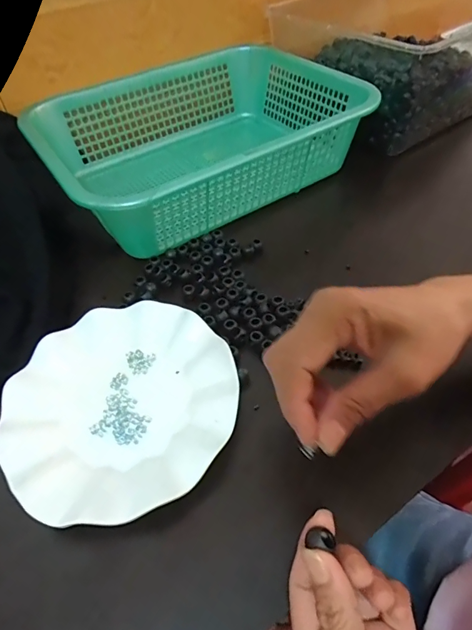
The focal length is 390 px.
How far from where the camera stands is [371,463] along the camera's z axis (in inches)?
12.01

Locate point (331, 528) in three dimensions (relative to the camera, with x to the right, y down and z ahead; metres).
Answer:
(0.051, 0.116, 0.215)

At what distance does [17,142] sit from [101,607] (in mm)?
451

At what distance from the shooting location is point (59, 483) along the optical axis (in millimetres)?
284

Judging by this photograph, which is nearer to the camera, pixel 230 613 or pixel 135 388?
pixel 230 613

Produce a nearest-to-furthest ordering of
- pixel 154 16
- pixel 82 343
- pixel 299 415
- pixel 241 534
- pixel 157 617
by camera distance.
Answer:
pixel 299 415
pixel 157 617
pixel 241 534
pixel 82 343
pixel 154 16

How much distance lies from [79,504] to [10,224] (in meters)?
0.277

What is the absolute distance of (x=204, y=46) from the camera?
1.905 ft

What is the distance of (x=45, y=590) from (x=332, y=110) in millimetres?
592

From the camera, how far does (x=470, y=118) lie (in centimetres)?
63.5

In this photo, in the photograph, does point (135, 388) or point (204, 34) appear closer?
point (135, 388)

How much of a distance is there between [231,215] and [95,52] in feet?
0.953

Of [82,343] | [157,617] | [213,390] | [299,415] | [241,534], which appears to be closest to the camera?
[299,415]

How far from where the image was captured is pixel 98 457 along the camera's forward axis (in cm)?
30.2

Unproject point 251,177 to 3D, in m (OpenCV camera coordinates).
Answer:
(0.017, -0.152, 0.434)

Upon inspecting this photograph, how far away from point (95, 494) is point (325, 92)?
21.38 inches

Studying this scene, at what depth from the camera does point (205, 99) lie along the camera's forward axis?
61.7cm

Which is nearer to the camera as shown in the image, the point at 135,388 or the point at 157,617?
the point at 157,617

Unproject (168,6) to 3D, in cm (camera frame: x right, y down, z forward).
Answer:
(-9.1, -41.3, 52.4)

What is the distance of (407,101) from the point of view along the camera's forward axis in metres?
0.500

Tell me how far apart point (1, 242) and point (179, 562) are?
0.325 metres

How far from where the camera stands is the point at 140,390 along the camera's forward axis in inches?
13.42

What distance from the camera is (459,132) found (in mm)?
644
